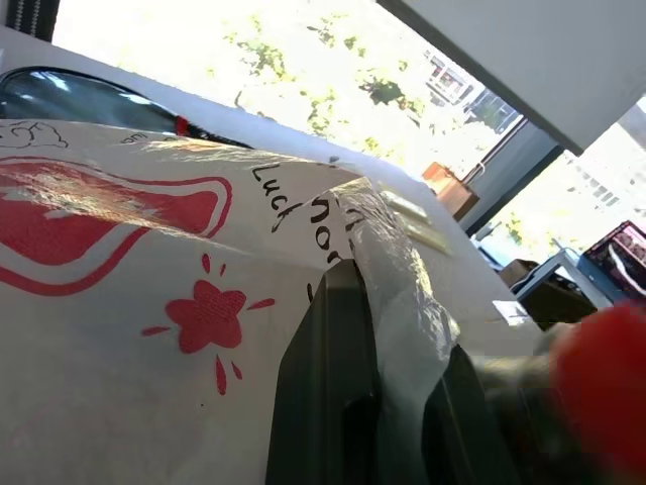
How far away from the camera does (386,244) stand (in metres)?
0.087

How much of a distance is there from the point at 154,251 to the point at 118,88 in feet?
1.171

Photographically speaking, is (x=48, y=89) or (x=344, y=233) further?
(x=48, y=89)

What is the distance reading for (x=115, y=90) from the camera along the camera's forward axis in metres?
0.405

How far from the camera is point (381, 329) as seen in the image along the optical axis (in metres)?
0.071

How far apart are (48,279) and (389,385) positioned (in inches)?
4.70

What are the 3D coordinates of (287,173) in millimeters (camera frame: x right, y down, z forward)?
(-13, -26, 148)

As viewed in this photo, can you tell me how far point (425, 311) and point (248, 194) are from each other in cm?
9.2

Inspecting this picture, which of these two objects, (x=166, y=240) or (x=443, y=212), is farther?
(x=443, y=212)

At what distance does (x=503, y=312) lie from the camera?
698 mm

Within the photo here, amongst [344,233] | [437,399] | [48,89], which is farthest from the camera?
[48,89]

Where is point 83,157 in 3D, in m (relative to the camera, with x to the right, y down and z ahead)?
(-0.102, -0.038, 0.170)

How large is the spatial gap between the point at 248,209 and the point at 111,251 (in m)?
0.048

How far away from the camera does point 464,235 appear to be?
892 mm

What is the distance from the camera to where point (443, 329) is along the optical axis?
6.8 cm

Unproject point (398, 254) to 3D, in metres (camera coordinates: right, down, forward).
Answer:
(0.016, 0.002, 0.085)

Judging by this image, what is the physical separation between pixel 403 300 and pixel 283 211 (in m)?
0.068

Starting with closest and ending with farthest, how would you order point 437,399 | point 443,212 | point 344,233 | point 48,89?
point 437,399 < point 344,233 < point 48,89 < point 443,212

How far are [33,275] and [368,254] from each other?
0.365 feet

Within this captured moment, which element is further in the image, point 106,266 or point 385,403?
point 106,266

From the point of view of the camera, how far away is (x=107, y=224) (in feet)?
0.452

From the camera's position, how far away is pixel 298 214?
0.125 meters

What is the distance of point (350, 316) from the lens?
7.2 centimetres
